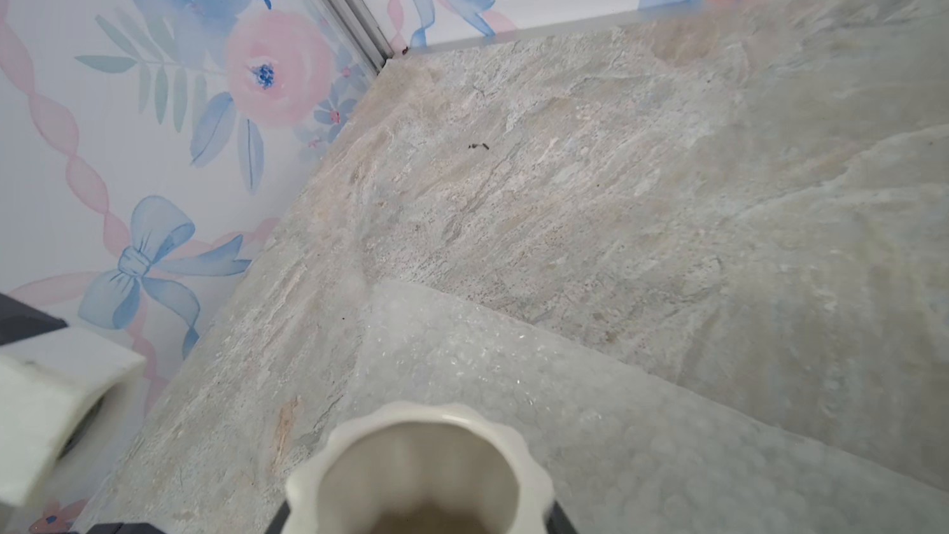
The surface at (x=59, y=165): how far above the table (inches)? 6.6
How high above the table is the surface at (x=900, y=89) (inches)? 0.0
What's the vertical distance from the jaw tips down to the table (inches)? 5.3
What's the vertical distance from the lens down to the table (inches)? 9.0
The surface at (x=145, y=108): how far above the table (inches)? 5.8
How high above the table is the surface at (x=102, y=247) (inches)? 3.9
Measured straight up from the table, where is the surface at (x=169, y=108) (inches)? 5.2
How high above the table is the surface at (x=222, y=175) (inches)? 2.0
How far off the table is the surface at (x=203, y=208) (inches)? 1.8
